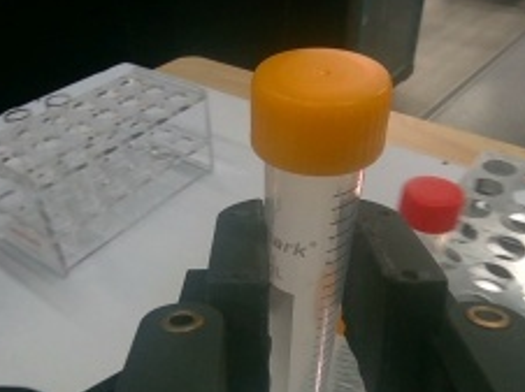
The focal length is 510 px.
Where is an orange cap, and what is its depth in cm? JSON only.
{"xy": [321, 89], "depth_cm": 6.4}
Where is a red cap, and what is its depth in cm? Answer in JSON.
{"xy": [430, 200], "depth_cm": 16.4}
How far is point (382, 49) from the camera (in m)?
1.77
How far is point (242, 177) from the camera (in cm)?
41.8
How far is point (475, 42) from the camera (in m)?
2.57
